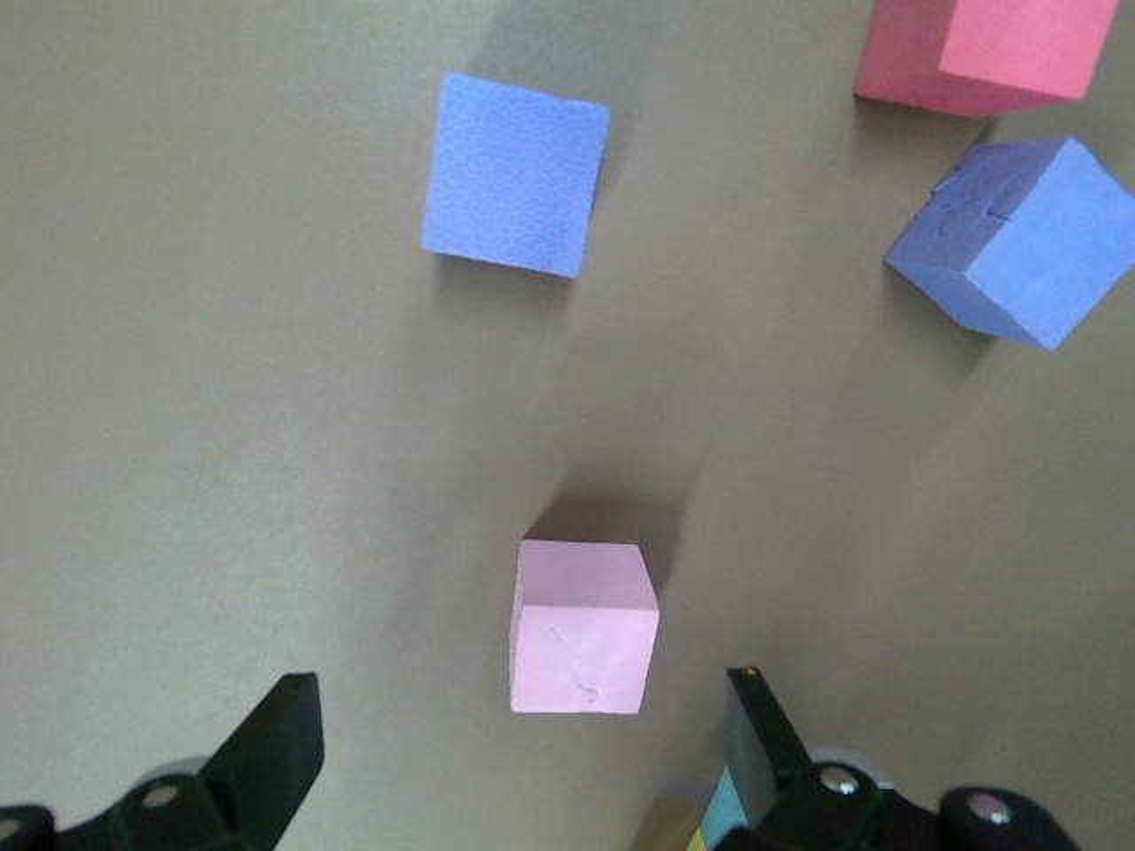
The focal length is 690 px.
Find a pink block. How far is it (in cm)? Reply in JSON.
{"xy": [586, 630], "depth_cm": 30.9}
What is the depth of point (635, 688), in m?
0.324
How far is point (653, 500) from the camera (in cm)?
35.8
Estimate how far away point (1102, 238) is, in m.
0.268
